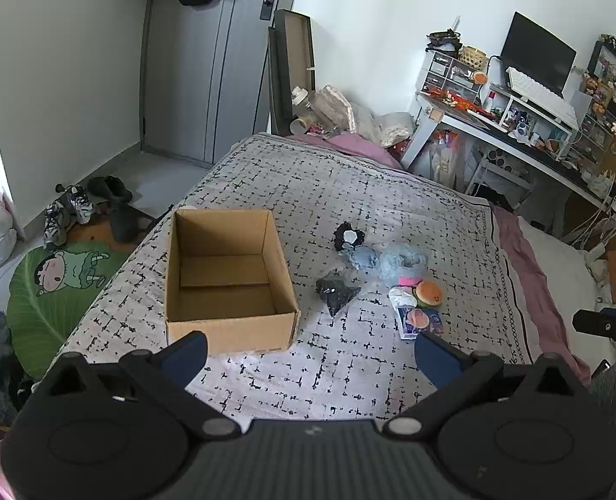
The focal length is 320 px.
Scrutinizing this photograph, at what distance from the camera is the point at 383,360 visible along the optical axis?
0.434 m

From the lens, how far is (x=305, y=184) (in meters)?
0.771

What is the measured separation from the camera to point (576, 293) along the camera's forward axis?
69.7cm

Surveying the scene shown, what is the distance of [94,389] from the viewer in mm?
63

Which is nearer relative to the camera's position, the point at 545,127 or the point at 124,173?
the point at 545,127

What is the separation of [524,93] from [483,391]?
126.9cm

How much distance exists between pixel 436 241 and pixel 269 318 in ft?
1.600

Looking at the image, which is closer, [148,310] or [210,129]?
[148,310]

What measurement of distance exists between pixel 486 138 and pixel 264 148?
2.246 ft

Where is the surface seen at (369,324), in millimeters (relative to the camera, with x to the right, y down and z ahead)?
(95, 116, 482)

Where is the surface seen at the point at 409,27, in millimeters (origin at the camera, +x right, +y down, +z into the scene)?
(414, -926, 1039)

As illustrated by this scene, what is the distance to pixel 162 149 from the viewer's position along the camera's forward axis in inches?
65.50

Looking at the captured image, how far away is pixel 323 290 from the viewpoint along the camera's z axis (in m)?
0.497

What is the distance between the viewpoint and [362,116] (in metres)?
1.122

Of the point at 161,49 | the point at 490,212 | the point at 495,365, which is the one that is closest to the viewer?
the point at 495,365

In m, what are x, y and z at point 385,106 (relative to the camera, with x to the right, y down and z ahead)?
(0.340, -0.641, 1.286)

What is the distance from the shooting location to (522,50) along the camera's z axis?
913 millimetres

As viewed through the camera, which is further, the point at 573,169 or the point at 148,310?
the point at 573,169

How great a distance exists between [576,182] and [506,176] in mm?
338

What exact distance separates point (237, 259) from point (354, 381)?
27.4 cm

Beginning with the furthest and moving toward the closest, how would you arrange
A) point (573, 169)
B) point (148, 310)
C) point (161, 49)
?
point (161, 49) > point (573, 169) > point (148, 310)

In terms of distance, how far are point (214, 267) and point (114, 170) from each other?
141.1 cm

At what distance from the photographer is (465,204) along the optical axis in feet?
2.838
